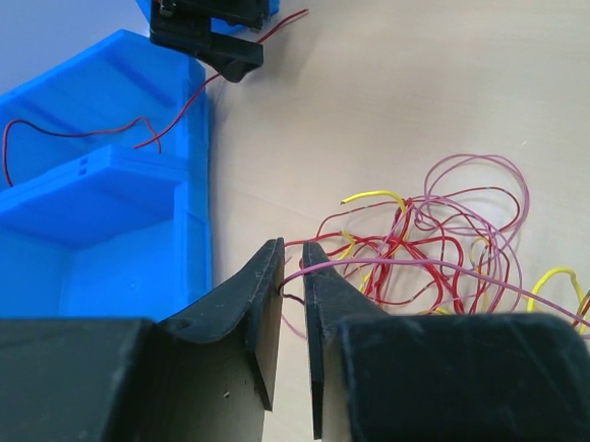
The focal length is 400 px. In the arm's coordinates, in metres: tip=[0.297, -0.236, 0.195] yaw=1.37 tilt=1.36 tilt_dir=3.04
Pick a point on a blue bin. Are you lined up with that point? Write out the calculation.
Blue bin: pixel (98, 233)
Where the gripper would land if lowered straight down: (404, 317)
Offset right in the image ≈ -0.320 m
Offset up in the image ≈ 0.109 m
Image right, in the arm's axes = (cos(yaw), sin(yaw)) = (cos(1.37), sin(1.37)) = (0.199, 0.980)
Image up, in the arm's axes = (-sin(yaw), cos(yaw)) = (-0.980, 0.199)
Move = offset right · image right + offset up · image up = -0.320 · (0.199, 0.980) + 0.109 · (-0.980, 0.199) = (-0.170, -0.292) m
Target = tip + move = (0.297, -0.236) + (-0.170, -0.292) = (0.127, -0.528) m
Distance to move = √((-0.170)² + (-0.292)²) = 0.338 m
Lined up (within 0.02 m)? 0.338 ≥ 0.02, so no
